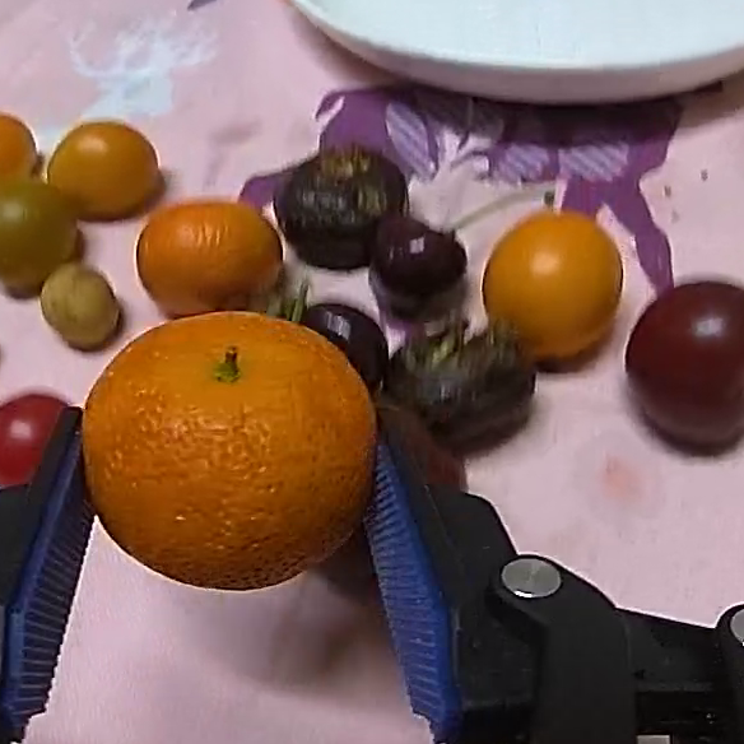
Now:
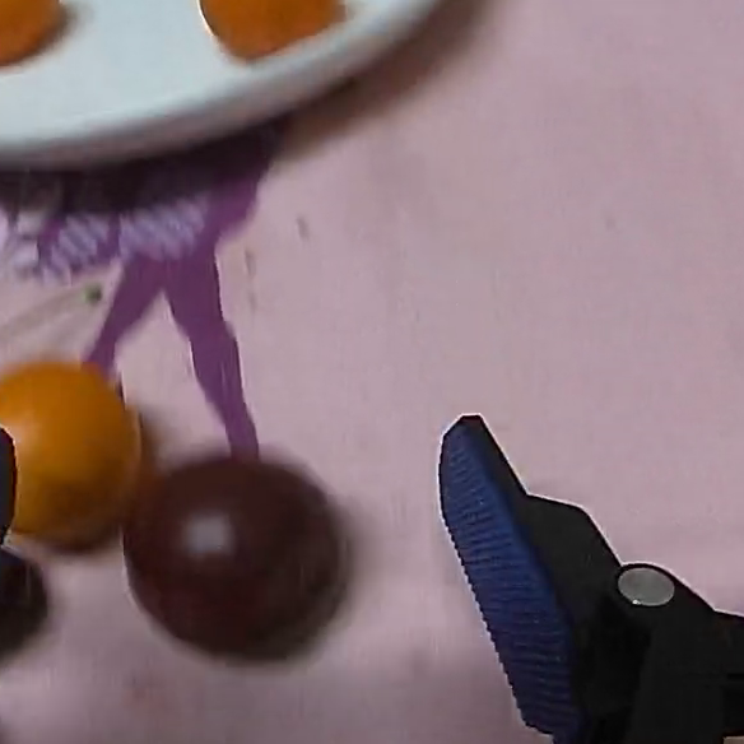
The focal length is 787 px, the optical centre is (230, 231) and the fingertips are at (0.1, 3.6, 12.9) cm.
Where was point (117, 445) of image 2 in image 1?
[614, 281]
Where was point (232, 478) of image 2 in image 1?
[724, 291]
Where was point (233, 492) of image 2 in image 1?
[726, 302]
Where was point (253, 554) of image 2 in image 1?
[737, 343]
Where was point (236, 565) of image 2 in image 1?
[728, 347]
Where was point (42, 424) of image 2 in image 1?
[560, 259]
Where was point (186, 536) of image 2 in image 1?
[691, 328]
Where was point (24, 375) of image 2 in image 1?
[554, 219]
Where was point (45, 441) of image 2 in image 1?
[564, 272]
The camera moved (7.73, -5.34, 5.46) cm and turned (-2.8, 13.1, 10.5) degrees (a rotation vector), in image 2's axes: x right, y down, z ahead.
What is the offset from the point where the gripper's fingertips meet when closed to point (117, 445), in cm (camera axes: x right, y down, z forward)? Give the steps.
In image 1: (614, 281)
Lens distortion: too large to triangulate
Depth ≈ 14.7 cm
Right of the camera = (x - centre x) * depth / focal length = (117 - 230) * 14.7 / 787 = -2.1 cm
Down from the camera = (y - centre y) * depth / focal length = (445 - 231) * 14.7 / 787 = 4.0 cm
Offset = (right, down, depth) - fingertips = (-2.1, 4.0, 14.7) - (0.1, 3.6, 12.9) = (-2.2, 0.4, 1.8) cm
Between the fingers? no
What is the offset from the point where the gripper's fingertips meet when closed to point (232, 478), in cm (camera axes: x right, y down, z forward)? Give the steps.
In image 1: (724, 291)
Lens distortion: large, but it mostly cancels out here
Corrected for the turn = (724, 291) rotated by (2.8, -13.1, -10.5) degrees = (501, 182)
Disparity in y = 182 - 478 = -296 px
Pixels from centre = 182 - 231 = -49 px
Depth = (focal length * move down - pixels from centre * move ahead) / disparity = (787 * (-5.34) - (-49) * 5.46) / (-296) = (-4202.58 - (-267.54)) / (-296) = -3935.04 / (-296) = 13.3 cm
Right of the camera = (x - centre x) * depth / focal length = (232 - 230) * 13.3 / 787 = 0.0 cm
Down from the camera = (y - centre y) * depth / focal length = (478 - 231) * 13.3 / 787 = 4.2 cm
Offset = (right, down, depth) - fingertips = (0.0, 4.2, 13.3) - (0.1, 3.6, 12.9) = (-0.1, 0.6, 0.4) cm
Between the fingers? yes
